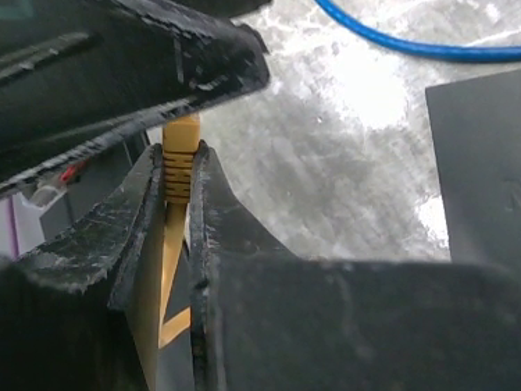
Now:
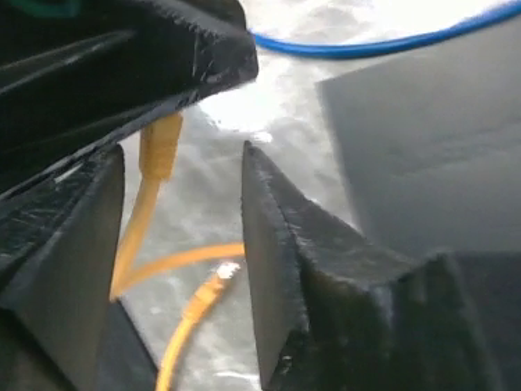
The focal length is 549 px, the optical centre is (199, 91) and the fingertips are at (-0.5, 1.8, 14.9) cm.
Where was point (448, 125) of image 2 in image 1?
out of view
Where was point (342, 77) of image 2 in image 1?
[455, 83]
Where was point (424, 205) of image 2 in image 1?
out of view
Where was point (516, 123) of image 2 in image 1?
out of view
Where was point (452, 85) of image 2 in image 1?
out of view
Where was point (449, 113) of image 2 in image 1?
out of view
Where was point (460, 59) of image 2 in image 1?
out of view
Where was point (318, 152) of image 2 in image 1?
[423, 165]
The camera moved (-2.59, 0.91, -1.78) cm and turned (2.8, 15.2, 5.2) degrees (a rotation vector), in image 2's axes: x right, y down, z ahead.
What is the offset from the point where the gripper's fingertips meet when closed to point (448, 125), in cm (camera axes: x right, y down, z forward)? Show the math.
In image 1: out of view, so can't triangulate
Depth ≈ 24.7 cm
Right of the camera = (x - centre x) × depth / focal length = (448 - 199) × 24.7 / 549 = 11.2 cm
Down from the camera = (y - centre y) × depth / focal length = (125 - 91) × 24.7 / 549 = 1.5 cm
Offset = (right, down, depth) - fingertips = (11.2, 1.5, 24.7) - (-0.5, 1.8, 14.9) = (11.7, -0.3, 9.8) cm
Between the fingers? no
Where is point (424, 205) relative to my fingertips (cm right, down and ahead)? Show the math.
In image 1: out of view, so can't triangulate
Depth ≈ 24.6 cm
Right of the camera = (x - centre x) × depth / focal length = (424 - 199) × 24.6 / 549 = 10.1 cm
Down from the camera = (y - centre y) × depth / focal length = (205 - 91) × 24.6 / 549 = 5.1 cm
Offset = (right, down, depth) - fingertips = (10.1, 5.1, 24.6) - (-0.5, 1.8, 14.9) = (10.6, 3.3, 9.7) cm
Between the fingers? no
